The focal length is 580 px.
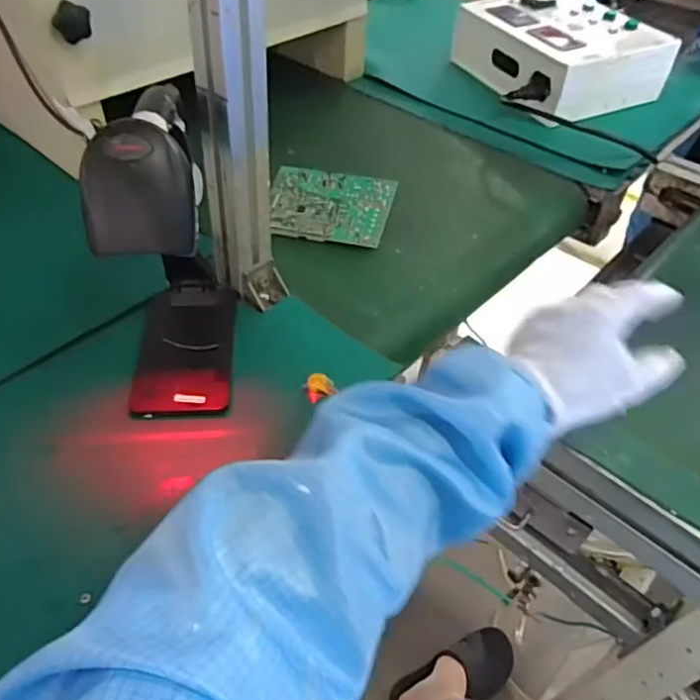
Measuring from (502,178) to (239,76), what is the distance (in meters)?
0.407

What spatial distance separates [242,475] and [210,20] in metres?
0.313

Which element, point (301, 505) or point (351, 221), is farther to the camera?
point (351, 221)

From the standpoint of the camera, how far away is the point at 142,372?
47.9 centimetres

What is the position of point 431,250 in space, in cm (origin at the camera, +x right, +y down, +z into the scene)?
(8.4, -10.4, 62.2)

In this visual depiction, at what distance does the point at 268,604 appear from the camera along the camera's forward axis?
0.271 metres

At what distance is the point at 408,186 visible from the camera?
0.713m

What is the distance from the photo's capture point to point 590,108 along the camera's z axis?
80.8 cm

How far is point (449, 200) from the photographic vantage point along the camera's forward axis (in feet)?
2.256

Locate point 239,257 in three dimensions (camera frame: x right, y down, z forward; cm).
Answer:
(-10.3, -8.5, 53.1)

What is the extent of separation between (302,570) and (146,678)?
8.8 cm

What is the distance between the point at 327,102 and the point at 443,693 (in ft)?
2.973

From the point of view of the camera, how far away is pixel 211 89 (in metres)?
0.440

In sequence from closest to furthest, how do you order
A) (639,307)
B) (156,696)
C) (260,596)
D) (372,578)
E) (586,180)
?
(156,696)
(260,596)
(372,578)
(639,307)
(586,180)

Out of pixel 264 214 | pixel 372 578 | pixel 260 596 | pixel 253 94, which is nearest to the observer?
pixel 260 596

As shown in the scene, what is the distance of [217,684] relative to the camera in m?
0.218

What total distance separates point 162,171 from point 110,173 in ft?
0.104

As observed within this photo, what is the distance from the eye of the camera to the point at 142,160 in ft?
1.141

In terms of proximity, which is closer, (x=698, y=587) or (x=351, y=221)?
(x=698, y=587)

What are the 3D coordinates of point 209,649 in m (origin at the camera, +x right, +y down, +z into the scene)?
(-0.056, 0.118, 0.224)

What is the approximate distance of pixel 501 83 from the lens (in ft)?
2.791

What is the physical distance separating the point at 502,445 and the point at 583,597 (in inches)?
11.61
